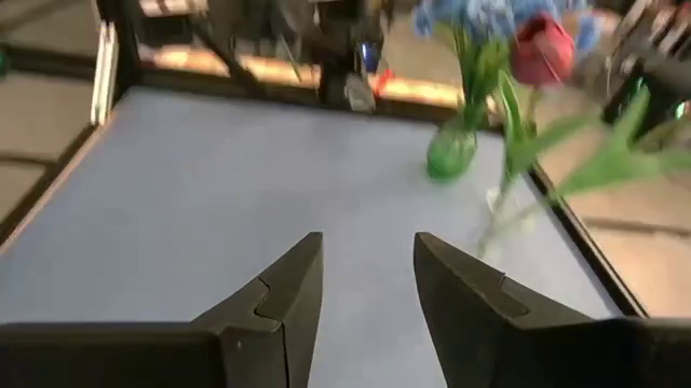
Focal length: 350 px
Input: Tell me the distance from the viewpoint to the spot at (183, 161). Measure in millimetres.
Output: 505 millimetres
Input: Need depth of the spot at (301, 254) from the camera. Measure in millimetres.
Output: 87 millimetres
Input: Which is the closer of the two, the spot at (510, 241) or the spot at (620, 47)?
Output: the spot at (510, 241)
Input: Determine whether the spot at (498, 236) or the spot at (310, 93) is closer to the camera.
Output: the spot at (498, 236)
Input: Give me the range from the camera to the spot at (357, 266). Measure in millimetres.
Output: 422 millimetres
